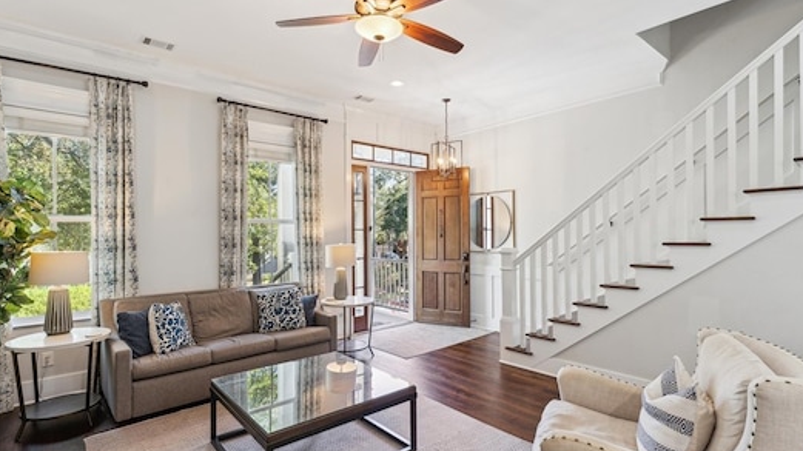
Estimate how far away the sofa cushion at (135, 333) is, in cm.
337.7
